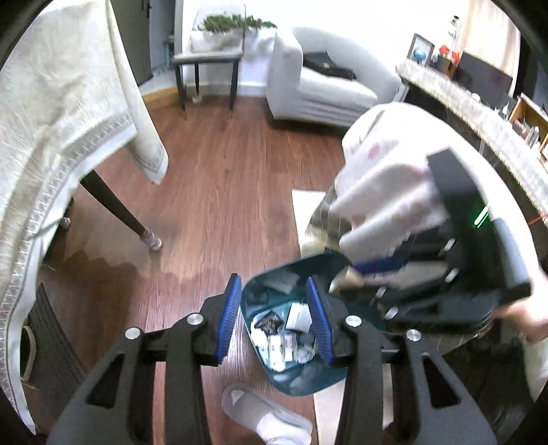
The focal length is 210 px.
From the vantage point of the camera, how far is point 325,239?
442 millimetres

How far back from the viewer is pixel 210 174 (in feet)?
2.822

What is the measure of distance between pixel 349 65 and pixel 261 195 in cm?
112.8

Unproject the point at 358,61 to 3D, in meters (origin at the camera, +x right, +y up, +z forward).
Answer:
(0.564, 1.086, 0.968)

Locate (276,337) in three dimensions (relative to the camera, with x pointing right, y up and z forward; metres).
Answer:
(0.011, -0.293, 0.505)

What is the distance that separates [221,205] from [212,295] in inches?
13.38

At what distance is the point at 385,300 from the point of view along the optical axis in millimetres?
139

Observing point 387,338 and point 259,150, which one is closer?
point 387,338

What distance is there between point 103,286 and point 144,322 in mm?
210

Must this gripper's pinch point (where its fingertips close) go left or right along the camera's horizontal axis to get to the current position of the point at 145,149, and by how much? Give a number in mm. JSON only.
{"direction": "left", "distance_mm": 257}

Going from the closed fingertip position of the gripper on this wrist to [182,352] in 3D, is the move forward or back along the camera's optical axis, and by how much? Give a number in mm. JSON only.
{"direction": "back", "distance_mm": 71}

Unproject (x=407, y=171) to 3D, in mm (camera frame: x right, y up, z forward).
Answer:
(168, 69, 215)

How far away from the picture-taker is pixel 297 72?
80.6 centimetres

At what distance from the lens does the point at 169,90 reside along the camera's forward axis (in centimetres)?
122.6

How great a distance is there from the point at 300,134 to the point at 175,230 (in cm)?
87.3

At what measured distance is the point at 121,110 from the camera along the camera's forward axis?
233 mm

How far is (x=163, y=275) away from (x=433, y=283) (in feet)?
2.196

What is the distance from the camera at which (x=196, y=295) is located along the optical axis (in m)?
0.574

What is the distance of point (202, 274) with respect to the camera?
0.615 meters

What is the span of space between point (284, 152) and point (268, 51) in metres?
0.919

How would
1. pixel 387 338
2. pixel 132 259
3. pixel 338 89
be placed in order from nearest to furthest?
pixel 387 338
pixel 132 259
pixel 338 89

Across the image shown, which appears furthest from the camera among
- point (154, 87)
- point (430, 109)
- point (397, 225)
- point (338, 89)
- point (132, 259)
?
point (154, 87)

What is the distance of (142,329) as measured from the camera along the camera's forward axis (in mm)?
481

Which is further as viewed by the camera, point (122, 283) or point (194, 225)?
point (194, 225)

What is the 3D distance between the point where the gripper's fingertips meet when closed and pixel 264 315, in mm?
468

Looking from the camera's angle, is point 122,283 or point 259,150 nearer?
point 122,283

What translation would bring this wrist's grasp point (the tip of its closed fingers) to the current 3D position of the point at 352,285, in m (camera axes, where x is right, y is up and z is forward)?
(0.075, -0.020, 0.052)
